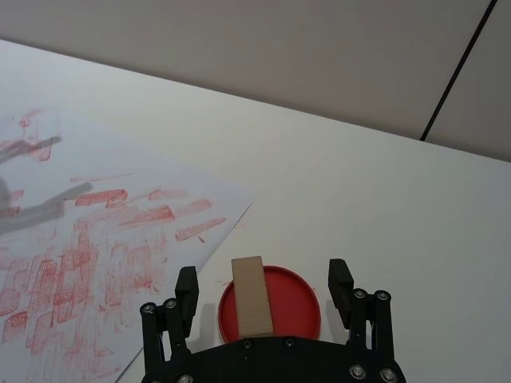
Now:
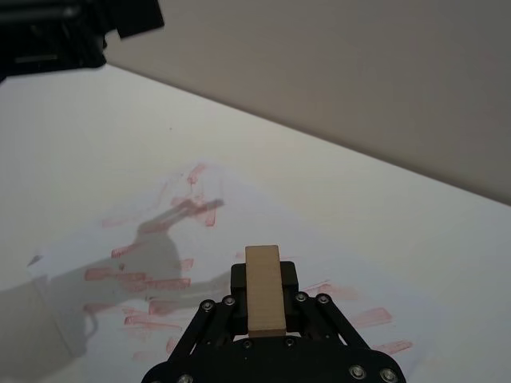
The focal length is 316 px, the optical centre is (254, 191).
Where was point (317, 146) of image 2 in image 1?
[158, 84]
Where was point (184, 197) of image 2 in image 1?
[16, 139]
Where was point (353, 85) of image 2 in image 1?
[178, 21]
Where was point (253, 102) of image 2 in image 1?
[93, 49]
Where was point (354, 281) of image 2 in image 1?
[182, 183]
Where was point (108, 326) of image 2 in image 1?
out of view
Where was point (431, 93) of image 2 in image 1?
[239, 22]
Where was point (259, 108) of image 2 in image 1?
[100, 55]
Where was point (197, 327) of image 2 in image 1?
on the gripper
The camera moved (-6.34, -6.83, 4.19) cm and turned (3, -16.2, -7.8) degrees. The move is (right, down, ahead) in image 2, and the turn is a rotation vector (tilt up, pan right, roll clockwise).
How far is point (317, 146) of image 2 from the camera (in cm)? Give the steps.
Same point in image 1: (158, 84)
Lens distortion: small
Without the rotation = (158, 84) rotated by (-3, 16.2, 7.8) degrees = (264, 100)
Parallax in x = 264 - 317 = -53 px
Pixels from centre = 264 - 254 = 10 px
Depth = (focal length × move right - pixels from centre × move ahead) / parallax = (316 × (-6.34) - 10 × 4.19) / (-53) = (-2003.44 - 41.9) / (-53) = -2045.34 / (-53) = 38.6 cm
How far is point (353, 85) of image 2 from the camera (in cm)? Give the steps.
Same point in image 1: (178, 21)
Lens distortion: small
Without the rotation = (178, 21) rotated by (-3, 16.2, 7.8) degrees = (291, 42)
Parallax in x = 291 - 353 = -62 px
Pixels from centre = 291 - 254 = 37 px
Depth = (focal length × move right - pixels from centre × move ahead) / parallax = (316 × (-6.34) - 37 × 4.19) / (-62) = (-2003.44 - 155.03) / (-62) = -2158.47 / (-62) = 34.8 cm
